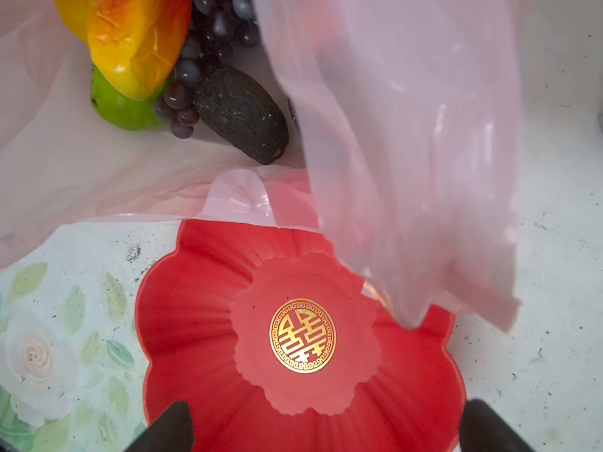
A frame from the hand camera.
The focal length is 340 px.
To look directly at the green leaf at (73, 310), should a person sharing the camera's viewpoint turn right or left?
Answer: left
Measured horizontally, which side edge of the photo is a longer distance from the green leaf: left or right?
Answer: right
